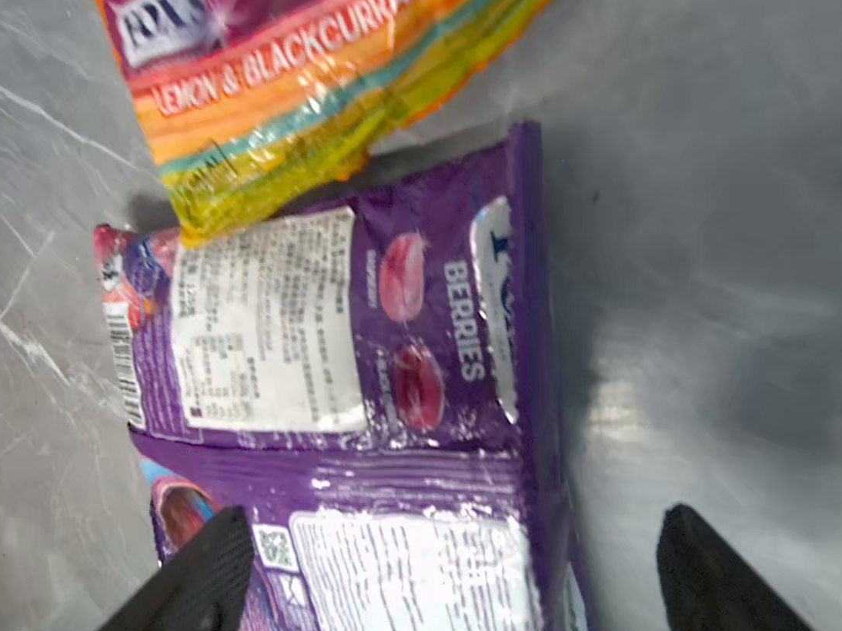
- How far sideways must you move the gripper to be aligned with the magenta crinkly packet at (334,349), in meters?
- left 0.028 meters
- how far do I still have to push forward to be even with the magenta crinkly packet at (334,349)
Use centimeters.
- 3.3 centimeters
